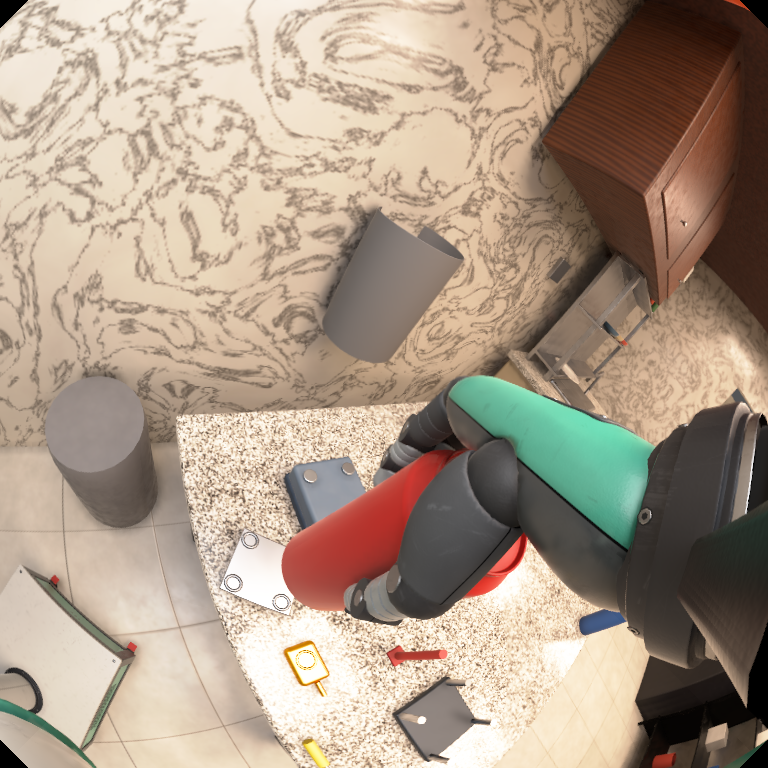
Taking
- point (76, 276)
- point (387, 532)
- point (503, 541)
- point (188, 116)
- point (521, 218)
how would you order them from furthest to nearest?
point (521, 218)
point (76, 276)
point (188, 116)
point (387, 532)
point (503, 541)

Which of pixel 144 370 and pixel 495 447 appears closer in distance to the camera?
pixel 495 447

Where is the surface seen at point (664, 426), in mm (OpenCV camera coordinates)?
(3362, 509, 2702)

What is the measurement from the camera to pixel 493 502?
8.5 cm

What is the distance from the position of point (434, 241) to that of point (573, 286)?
1441 mm

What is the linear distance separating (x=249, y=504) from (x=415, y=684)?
501mm

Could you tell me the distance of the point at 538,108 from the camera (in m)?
0.741

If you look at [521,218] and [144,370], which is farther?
[521,218]

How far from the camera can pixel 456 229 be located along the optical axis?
1.109 m

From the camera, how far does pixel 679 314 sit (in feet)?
8.236

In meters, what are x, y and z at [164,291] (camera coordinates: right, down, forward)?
(-0.671, -0.283, 0.773)

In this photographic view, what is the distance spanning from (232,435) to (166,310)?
0.536 metres

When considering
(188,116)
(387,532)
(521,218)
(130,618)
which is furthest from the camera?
(521,218)

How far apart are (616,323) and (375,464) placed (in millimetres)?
2937

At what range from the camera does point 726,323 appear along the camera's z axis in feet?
6.615

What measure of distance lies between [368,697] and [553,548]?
0.616 m

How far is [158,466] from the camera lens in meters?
1.187

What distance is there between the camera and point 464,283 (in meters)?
1.391

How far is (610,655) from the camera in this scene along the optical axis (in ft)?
4.827

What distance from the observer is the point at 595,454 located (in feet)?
0.212

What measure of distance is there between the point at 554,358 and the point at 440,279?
5.363 ft

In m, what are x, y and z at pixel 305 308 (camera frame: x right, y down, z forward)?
(-0.288, -0.277, 1.111)

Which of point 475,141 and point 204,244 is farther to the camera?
point 475,141
